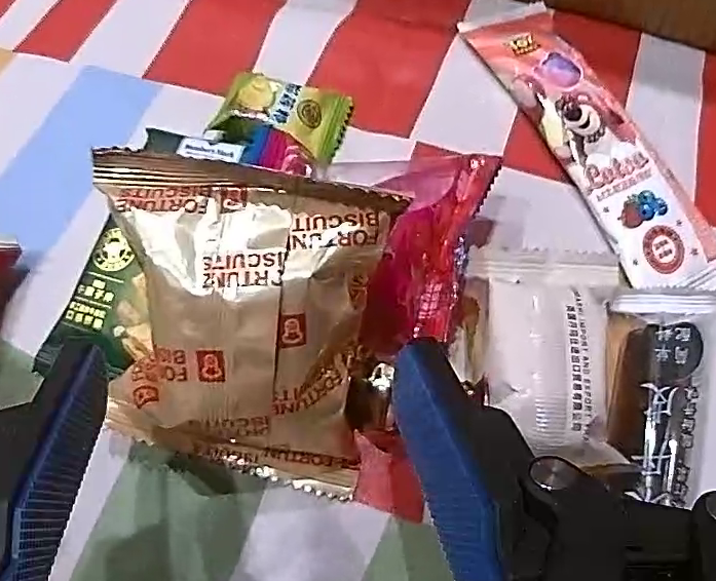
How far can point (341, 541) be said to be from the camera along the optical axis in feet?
0.488

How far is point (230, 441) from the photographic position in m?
0.144

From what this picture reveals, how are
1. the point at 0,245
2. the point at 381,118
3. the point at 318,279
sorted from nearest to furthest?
1. the point at 318,279
2. the point at 0,245
3. the point at 381,118

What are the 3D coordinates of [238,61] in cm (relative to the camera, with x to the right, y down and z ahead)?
(-4.3, -8.5, 22.2)

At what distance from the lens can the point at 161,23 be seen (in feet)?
0.766

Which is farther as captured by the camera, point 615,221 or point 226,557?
point 615,221

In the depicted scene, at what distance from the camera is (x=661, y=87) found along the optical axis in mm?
211

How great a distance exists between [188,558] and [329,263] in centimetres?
8.5

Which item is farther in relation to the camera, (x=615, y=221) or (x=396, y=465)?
(x=615, y=221)

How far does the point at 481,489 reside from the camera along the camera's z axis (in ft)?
0.281

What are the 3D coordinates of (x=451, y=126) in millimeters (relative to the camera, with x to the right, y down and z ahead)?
(32, -53, 205)

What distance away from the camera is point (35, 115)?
213mm

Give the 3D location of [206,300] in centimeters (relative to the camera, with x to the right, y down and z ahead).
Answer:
(-2.9, 0.2, 12.1)

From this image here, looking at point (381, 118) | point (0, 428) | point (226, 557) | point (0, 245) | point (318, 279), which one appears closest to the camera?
point (0, 428)

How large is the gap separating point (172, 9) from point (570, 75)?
163 mm

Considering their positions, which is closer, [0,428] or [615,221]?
[0,428]

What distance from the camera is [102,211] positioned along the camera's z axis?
0.193 m

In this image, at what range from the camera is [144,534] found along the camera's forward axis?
14.8 cm

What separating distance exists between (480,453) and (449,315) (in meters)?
0.059

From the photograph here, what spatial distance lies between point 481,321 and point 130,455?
0.096m

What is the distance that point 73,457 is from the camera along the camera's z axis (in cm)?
9.7

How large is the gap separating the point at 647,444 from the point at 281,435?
0.089m

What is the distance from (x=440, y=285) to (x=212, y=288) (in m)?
0.057
